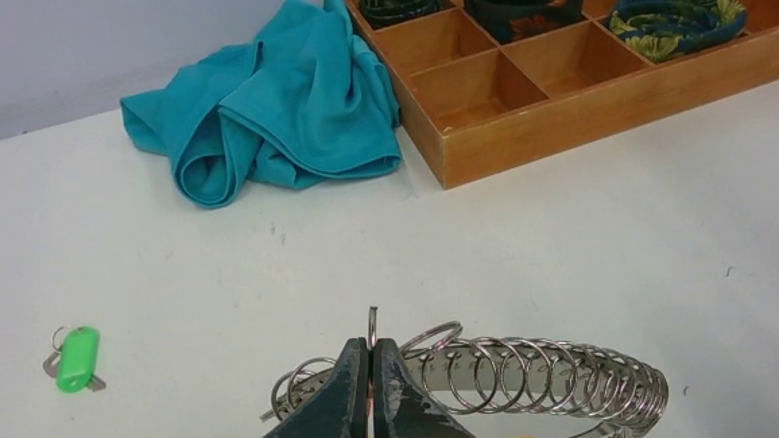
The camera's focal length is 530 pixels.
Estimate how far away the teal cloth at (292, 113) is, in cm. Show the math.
Real size: about 19.3 cm
Edges: (177, 183), (378, 61)
Size in the image = sqrt((378 - 177)^2 + (183 - 61)^2) = 235 px
Distance = focal length * real size / size in the image = 530 * 19.3 / 235 = 43.5 cm
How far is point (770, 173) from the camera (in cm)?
36.8
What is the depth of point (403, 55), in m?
0.484
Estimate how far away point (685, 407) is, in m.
0.274
